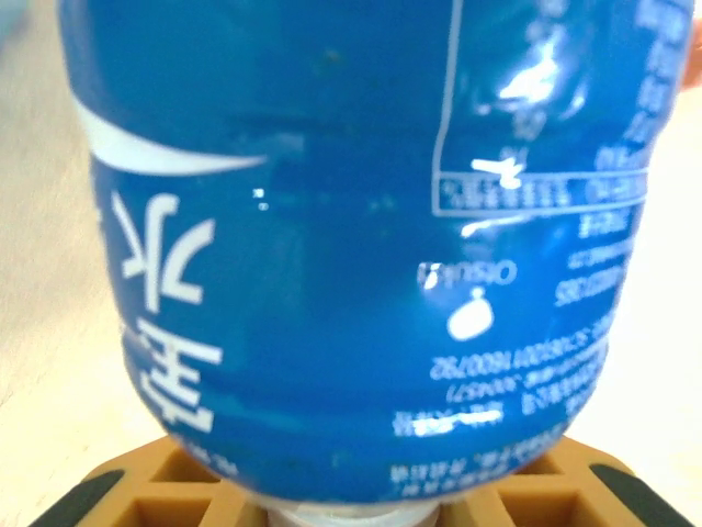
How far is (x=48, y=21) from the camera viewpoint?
0.185 m

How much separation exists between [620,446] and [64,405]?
0.285m

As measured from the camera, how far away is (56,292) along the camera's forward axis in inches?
7.24

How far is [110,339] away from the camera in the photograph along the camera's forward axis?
7.39 inches

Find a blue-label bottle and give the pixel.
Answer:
[351, 242]

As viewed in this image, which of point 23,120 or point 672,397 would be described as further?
point 672,397

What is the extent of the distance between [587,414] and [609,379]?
0.077 ft

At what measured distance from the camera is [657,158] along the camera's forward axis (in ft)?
0.799

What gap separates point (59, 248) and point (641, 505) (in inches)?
8.33

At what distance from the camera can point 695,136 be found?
0.249 m

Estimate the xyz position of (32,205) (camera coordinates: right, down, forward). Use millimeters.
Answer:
(-136, -24, 183)

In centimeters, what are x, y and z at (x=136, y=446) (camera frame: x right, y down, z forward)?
(-9.4, 8.3, 18.9)

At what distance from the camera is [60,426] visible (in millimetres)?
183

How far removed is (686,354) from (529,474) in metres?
0.255

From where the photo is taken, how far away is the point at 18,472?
180 millimetres

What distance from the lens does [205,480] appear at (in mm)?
68

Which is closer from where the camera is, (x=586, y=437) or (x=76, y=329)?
(x=76, y=329)
